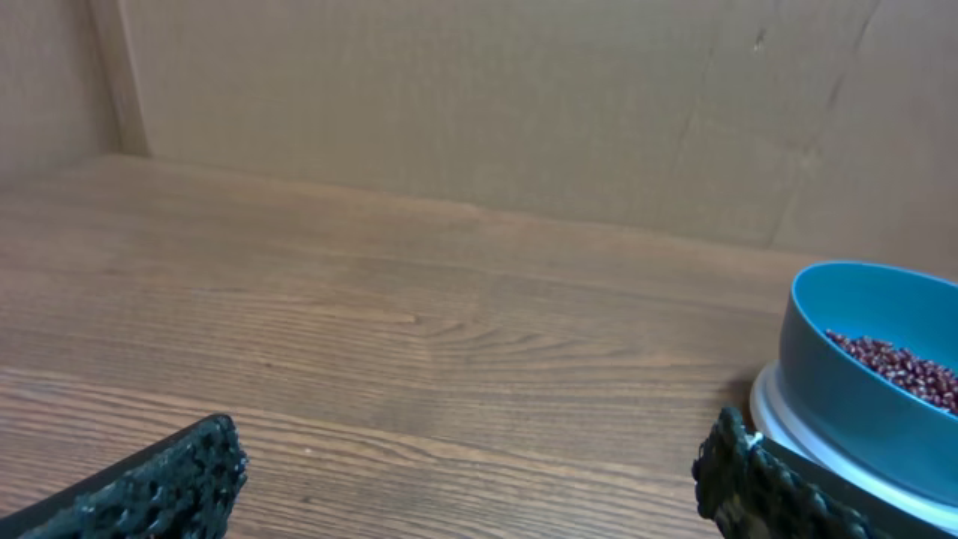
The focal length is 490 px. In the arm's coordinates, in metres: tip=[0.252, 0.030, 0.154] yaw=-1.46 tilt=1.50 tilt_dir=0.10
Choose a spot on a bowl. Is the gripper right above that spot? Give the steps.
Bowl: pixel (856, 298)
Spot straight below the gripper: below the picture
Gap right in the picture ≈ 0.281 m
Gap up in the picture ≈ 0.223 m
Picture right, in the arm's axes = (cos(yaw), sin(yaw)) = (cos(-1.46), sin(-1.46)) = (0.111, -0.994)
Picture up, in the arm's axes = (-sin(yaw), cos(yaw)) = (0.994, 0.111)
Move = gap right × picture right + gap up × picture up = 0.281 × (0.111, -0.994) + 0.223 × (0.994, 0.111) = (0.253, -0.255) m
Goal = tip + move = (0.252, 0.030) + (0.253, -0.255) = (0.505, -0.225) m
Distance to move = √(0.253² + (-0.255)²) = 0.359 m
Lined up (within 0.02 m)? 0.359 ≥ 0.02, so no
